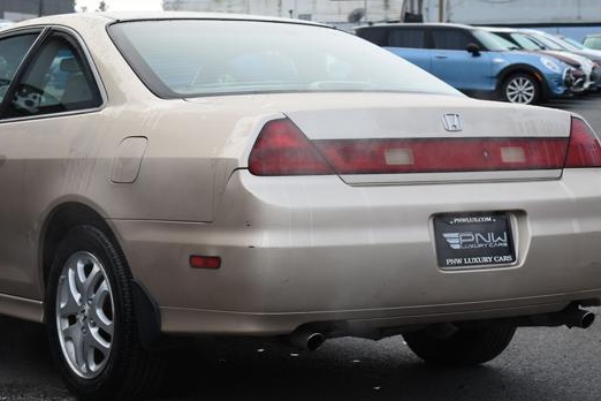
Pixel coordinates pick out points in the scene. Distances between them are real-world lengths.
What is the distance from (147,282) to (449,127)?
1.18 meters

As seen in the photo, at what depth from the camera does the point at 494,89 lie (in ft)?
79.6

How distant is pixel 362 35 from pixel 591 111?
4.81 m

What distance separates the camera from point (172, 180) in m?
4.39

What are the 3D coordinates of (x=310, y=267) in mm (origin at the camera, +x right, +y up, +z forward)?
(31, -217, 4150)

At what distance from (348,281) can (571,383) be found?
58.0 inches

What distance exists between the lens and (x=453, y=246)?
439 centimetres

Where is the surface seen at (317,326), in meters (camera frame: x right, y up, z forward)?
(0.06, -0.42, 4.28)

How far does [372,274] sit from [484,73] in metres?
20.4

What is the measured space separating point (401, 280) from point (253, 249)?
0.51 m

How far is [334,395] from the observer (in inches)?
198

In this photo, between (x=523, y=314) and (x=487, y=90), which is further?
(x=487, y=90)

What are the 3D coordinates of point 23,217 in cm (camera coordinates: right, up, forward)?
(-110, -7, 514)

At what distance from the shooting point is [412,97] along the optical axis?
189 inches

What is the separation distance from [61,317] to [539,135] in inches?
76.3

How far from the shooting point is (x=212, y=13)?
574cm

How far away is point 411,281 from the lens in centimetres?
427

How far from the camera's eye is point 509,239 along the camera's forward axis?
4509mm

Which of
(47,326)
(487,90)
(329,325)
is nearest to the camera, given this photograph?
(329,325)

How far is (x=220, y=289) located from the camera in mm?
4234

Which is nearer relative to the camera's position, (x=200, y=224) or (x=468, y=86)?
(x=200, y=224)

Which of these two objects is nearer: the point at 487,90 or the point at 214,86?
the point at 214,86

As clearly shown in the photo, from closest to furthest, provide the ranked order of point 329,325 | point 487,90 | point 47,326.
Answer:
1. point 329,325
2. point 47,326
3. point 487,90
